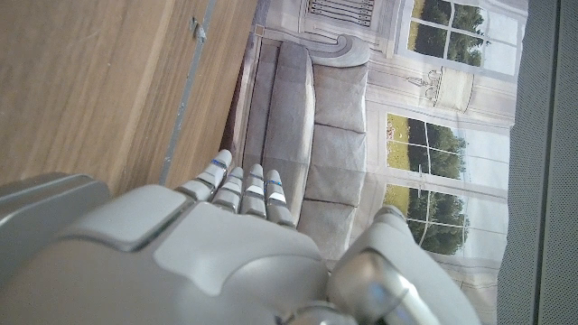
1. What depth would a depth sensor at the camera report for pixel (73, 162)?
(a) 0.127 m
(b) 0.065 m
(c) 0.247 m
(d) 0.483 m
(a) 0.127 m
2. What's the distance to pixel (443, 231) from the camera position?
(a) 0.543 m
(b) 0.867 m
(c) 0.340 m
(a) 0.543 m
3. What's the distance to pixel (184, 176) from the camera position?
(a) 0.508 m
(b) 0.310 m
(b) 0.310 m
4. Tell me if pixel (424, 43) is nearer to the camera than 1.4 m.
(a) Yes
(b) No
(a) Yes
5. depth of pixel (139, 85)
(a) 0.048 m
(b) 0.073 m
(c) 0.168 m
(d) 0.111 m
(c) 0.168 m
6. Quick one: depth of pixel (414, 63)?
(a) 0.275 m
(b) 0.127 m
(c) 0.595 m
(c) 0.595 m
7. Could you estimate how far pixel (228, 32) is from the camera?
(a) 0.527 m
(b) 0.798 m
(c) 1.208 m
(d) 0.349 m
(d) 0.349 m
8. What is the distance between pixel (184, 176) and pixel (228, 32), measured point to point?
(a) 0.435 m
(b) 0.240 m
(b) 0.240 m
